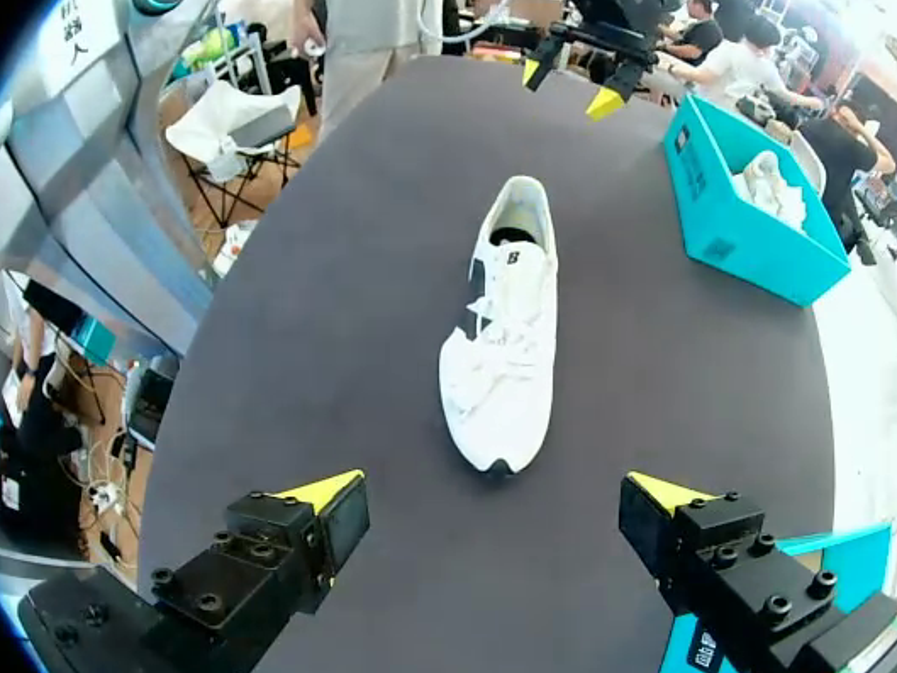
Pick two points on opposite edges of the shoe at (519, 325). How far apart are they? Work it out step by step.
Physical size ≈ 8.4 cm
Edges: (465, 321), (556, 328)
Size in pixels = sqrt((556 - 465)^2 + (328 - 321)^2) = 91 px
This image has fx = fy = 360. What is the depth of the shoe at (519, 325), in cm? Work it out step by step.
Distance from the camera = focal length * physical size / size in pixels = 360 * 8.4 / 91 = 33.2 cm
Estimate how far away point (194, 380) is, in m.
0.321
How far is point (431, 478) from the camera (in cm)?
32.2
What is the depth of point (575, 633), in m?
0.267
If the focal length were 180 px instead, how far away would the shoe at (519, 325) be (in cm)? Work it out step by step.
Distance from the camera = focal length * physical size / size in pixels = 180 * 8.4 / 91 = 16.6 cm
